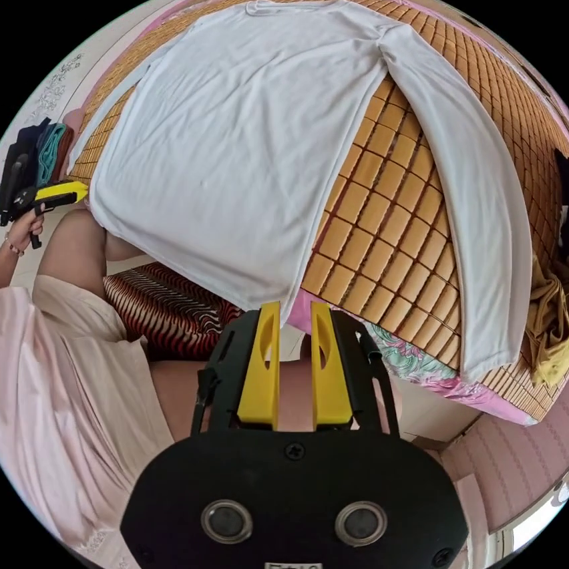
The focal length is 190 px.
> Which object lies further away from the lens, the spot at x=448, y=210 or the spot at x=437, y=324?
The spot at x=437, y=324
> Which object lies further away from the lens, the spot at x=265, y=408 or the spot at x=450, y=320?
The spot at x=450, y=320
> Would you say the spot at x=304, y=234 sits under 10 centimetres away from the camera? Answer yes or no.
No
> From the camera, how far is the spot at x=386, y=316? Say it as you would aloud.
Nineteen centimetres
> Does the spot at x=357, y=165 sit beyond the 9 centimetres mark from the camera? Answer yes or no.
Yes
